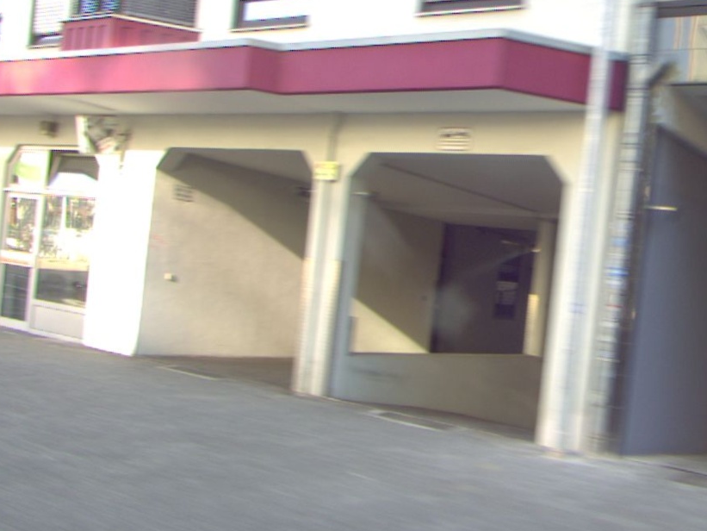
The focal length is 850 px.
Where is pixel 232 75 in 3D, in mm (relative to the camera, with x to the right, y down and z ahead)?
(-1270, -2014, 10145)

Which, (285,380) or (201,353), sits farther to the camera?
(201,353)

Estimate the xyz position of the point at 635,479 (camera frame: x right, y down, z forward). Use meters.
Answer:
(2.44, 1.80, 7.03)

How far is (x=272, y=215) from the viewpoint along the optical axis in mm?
14854

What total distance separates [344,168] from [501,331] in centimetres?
1209

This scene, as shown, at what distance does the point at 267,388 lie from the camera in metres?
11.2

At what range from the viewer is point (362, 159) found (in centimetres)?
1045

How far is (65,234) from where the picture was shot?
14.6m

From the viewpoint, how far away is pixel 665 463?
7800 millimetres

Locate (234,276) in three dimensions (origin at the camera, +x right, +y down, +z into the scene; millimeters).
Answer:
(-1812, 178, 14363)

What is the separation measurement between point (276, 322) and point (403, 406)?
403 cm

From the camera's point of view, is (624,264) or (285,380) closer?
(624,264)

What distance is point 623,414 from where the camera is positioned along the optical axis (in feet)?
25.7

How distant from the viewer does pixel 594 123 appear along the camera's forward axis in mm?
7782

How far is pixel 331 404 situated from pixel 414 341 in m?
7.69

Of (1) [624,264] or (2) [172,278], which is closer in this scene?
(1) [624,264]

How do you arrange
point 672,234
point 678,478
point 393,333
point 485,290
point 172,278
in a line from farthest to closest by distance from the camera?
point 485,290 → point 393,333 → point 172,278 → point 672,234 → point 678,478

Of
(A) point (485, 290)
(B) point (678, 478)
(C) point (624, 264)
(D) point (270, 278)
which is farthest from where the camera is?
(A) point (485, 290)

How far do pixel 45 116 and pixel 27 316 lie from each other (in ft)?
10.1

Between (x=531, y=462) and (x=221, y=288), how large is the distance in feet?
25.3

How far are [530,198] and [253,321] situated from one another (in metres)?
5.09

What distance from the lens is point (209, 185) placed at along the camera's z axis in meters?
13.9

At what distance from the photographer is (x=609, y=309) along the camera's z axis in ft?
25.7
